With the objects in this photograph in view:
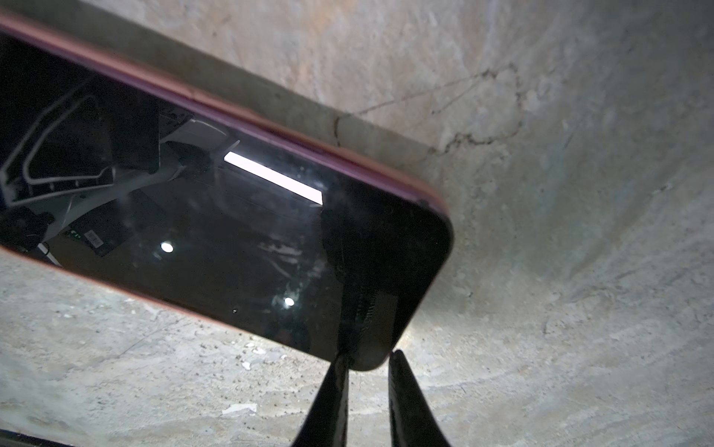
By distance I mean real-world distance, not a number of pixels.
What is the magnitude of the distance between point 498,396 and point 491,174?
0.11 m

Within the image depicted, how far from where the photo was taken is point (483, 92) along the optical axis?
2.81 inches

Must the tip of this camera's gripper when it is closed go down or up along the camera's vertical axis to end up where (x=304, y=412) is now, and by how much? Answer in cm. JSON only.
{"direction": "down", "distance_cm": 4.8}

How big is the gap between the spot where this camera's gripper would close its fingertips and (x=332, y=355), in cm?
1.2

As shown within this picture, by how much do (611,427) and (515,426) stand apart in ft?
0.17

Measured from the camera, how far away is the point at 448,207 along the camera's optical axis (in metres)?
0.09

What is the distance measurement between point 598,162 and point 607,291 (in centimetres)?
5.2

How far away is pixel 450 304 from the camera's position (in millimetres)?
103

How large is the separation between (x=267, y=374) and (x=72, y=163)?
0.11 metres

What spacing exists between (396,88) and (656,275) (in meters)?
0.12

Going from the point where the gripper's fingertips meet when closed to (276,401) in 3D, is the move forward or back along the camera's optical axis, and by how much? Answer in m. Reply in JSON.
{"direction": "forward", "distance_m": 0.039}

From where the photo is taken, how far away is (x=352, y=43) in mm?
67

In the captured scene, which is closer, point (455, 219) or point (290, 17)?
point (290, 17)

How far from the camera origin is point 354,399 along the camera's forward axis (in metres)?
0.13

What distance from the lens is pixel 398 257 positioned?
0.243ft

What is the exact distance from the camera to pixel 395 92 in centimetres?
7.2

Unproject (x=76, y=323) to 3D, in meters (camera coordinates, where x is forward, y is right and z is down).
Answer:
(0.114, -0.132, 0.044)

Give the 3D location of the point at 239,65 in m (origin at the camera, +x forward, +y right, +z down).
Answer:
(0.070, -0.036, -0.040)

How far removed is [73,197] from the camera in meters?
0.07

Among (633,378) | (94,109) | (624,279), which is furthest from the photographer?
(633,378)

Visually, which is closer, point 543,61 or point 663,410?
point 543,61

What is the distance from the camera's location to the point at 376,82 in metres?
0.07

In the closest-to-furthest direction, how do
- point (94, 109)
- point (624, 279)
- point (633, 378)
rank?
1. point (94, 109)
2. point (624, 279)
3. point (633, 378)

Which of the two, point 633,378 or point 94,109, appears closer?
point 94,109

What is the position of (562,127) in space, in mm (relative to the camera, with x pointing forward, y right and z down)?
(74, 58, -26)

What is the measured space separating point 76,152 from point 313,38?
0.229 ft

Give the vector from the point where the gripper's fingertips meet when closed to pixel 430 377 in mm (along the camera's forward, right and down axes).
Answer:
(28, 32, 21)
